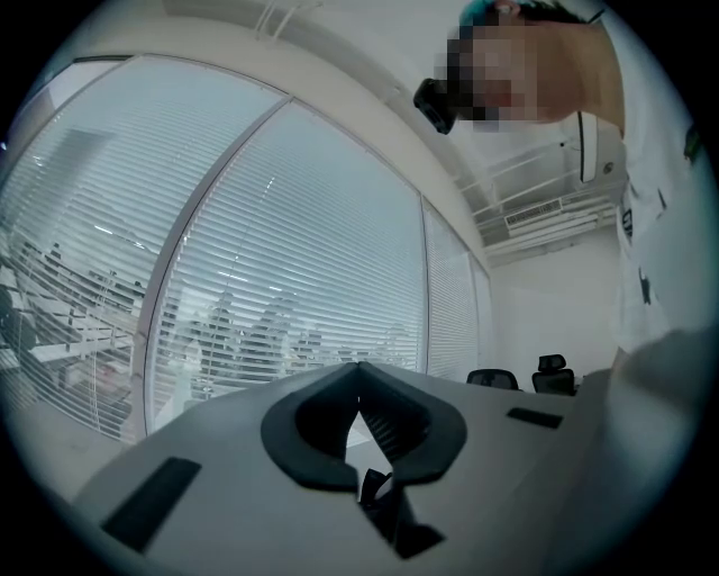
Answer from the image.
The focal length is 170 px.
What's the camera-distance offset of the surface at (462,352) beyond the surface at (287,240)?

0.708 m.

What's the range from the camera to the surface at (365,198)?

0.794 m.

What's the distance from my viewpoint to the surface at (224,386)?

0.326 m.

